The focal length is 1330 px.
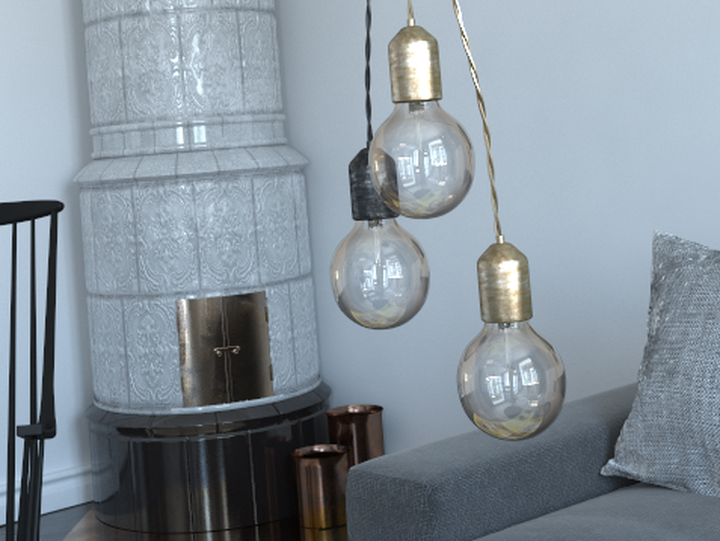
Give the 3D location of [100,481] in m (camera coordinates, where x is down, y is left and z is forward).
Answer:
(0.63, 0.78, 4.07)

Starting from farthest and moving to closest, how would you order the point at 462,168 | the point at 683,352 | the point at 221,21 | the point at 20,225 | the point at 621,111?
the point at 20,225, the point at 221,21, the point at 621,111, the point at 683,352, the point at 462,168

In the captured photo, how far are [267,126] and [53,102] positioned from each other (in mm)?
745

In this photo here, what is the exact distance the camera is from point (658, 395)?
8.27ft

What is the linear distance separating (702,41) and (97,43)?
5.94 feet

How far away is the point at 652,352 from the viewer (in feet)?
8.47

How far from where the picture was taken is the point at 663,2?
321 cm

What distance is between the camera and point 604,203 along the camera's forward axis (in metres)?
3.43

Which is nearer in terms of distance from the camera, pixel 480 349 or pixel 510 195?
pixel 480 349

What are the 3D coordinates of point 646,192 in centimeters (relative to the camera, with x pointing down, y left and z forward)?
(-20, -71, 333)

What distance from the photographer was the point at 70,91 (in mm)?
4272

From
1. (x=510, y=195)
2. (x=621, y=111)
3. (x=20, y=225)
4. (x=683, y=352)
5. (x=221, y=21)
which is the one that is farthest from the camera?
(x=20, y=225)

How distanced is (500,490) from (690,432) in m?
0.36

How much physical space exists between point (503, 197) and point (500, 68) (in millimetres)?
353

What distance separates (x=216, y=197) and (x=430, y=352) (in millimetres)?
776

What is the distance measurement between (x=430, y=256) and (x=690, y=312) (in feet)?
4.71

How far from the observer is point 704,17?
3.14m

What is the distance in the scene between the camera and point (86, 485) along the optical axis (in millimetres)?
4333

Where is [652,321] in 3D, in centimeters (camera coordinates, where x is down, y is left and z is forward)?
(10, -57, 264)

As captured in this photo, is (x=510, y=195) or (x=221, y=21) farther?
(x=221, y=21)

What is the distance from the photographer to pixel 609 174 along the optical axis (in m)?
3.40

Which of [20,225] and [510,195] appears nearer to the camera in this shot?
[510,195]

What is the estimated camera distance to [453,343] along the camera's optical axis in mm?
3887
